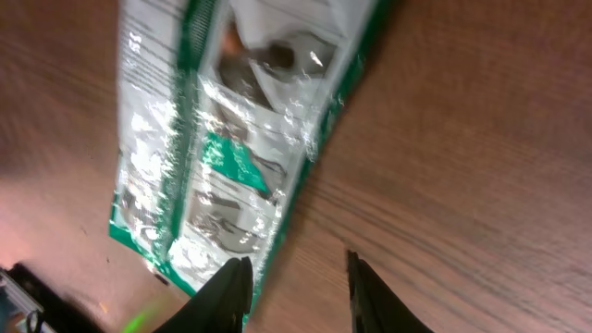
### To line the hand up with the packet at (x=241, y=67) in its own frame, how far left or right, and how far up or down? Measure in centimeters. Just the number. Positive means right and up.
[-2.3, 5.5]

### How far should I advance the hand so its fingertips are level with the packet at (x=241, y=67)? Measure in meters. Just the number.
0.067

